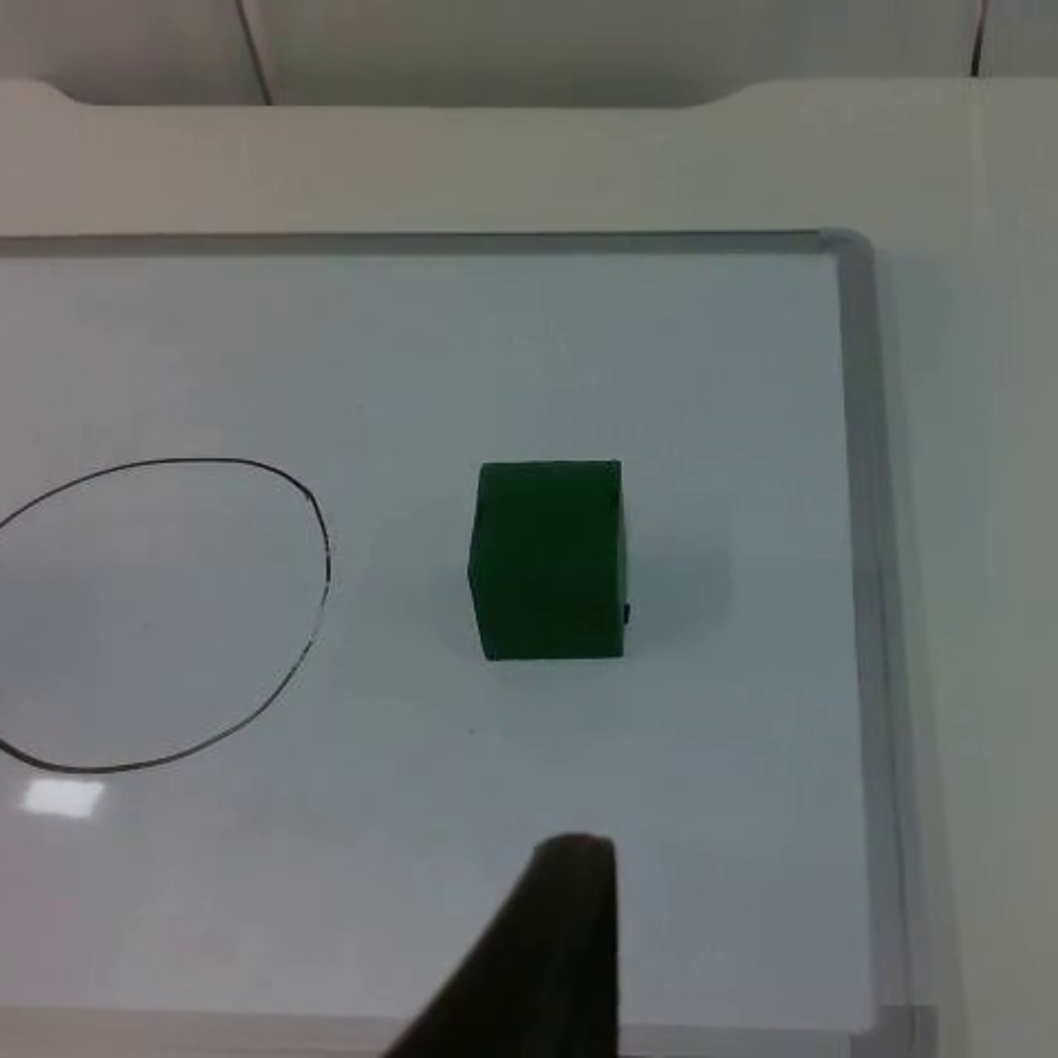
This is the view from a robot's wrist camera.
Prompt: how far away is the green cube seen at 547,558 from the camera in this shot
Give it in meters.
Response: The depth is 0.439 m.

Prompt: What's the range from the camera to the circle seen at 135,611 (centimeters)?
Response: Maybe 49.8 cm.

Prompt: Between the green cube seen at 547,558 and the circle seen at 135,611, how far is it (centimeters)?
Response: It comes to 16.8 cm.

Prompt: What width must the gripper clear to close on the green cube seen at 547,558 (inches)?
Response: I'd put it at 2.0 in.

